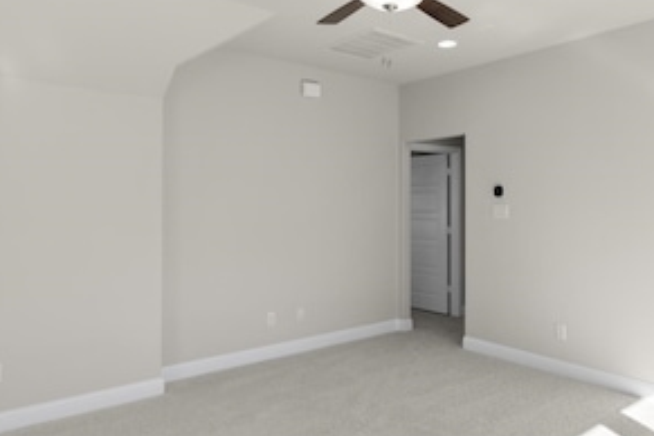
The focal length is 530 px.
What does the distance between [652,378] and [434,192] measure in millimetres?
3433

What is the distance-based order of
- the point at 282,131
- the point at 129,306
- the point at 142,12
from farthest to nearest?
the point at 282,131, the point at 129,306, the point at 142,12

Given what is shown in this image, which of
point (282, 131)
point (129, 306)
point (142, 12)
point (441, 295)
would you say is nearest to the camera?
point (142, 12)

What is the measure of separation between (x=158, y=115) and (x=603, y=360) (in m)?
3.79

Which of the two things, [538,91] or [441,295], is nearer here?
[538,91]

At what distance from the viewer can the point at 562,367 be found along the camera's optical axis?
13.3 ft

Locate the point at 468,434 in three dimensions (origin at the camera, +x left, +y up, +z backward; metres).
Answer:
(-0.86, -1.29, -3.05)

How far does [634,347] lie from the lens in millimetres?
3567

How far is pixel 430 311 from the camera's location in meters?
6.67

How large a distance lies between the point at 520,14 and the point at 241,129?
7.91 feet

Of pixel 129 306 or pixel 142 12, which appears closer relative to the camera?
pixel 142 12

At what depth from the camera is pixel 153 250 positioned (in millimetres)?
4042

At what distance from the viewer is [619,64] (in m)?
3.62

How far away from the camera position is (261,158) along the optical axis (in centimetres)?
471

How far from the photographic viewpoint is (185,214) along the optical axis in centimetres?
436

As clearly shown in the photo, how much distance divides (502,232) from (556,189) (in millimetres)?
669

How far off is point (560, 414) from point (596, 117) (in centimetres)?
218

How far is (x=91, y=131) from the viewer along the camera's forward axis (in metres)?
3.78

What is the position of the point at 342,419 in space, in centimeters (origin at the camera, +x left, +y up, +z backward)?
(-13, -128, -337)

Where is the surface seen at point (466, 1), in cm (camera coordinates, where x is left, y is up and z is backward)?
(-89, 136, -319)

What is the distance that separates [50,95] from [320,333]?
2.94 metres

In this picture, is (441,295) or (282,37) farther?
(441,295)

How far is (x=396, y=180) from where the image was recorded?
5646 mm
